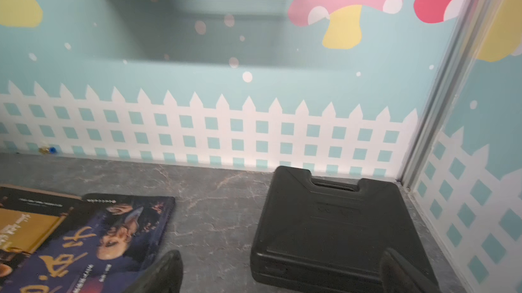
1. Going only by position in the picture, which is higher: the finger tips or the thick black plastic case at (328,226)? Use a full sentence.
The thick black plastic case at (328,226) is higher in the picture.
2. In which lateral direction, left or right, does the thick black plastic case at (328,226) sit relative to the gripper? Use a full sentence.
Relative to my fingers, the thick black plastic case at (328,226) is on my right.
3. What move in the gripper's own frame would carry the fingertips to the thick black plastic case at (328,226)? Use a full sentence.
In the end effector's own frame, reaching the thick black plastic case at (328,226) takes a move of 0.066 m right, 0.149 m down and 0.166 m forward.
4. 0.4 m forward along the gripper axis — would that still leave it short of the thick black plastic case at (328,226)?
No.
